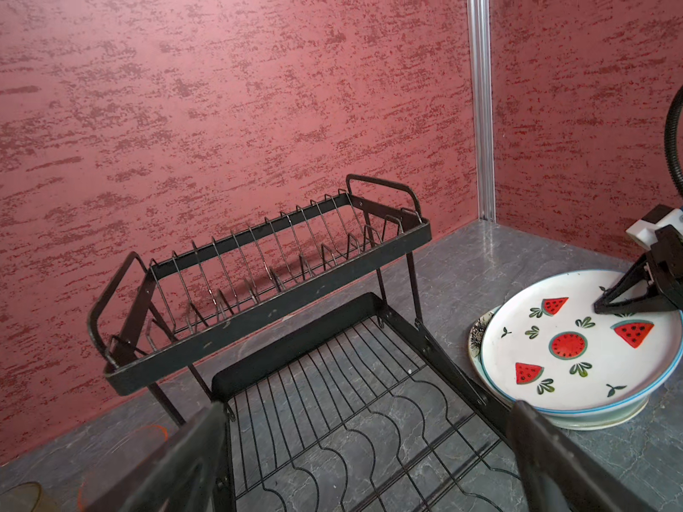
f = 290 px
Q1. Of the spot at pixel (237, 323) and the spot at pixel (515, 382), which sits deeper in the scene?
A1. Farther: the spot at pixel (515, 382)

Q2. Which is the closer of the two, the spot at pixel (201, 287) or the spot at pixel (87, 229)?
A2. The closer one is the spot at pixel (87, 229).

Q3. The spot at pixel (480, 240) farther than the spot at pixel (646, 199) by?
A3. 20.4 cm behind.

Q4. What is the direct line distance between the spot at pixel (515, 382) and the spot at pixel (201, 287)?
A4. My estimate is 55.0 cm.

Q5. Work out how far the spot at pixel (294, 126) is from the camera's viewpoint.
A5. I'd say 55.8 cm.

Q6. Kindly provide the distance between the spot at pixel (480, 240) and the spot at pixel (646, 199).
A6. ~30.6 cm

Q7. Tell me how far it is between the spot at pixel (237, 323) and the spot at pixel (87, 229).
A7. About 43.9 cm, straight-line.

